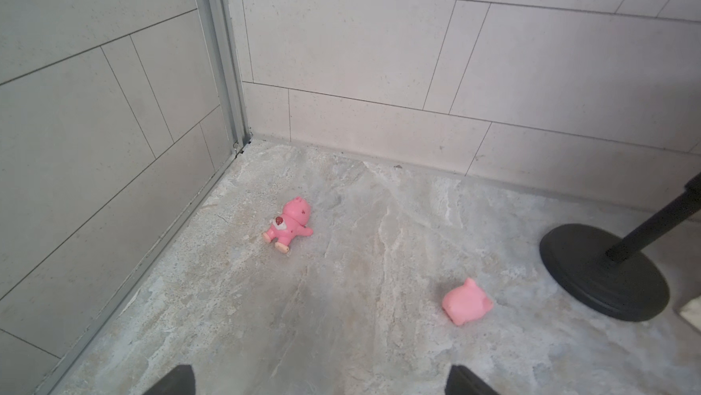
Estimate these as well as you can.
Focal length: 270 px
**Question:** Swinging the camera right or left would put the black stand at (x=598, y=265) farther from the centre of view. Which is it?
A) right
B) left
**Answer:** B)

**Question:** If only the left half of the picture were blacked out, would the black stand at (x=598, y=265) be mostly blacked out too?
A) no
B) yes
**Answer:** A)

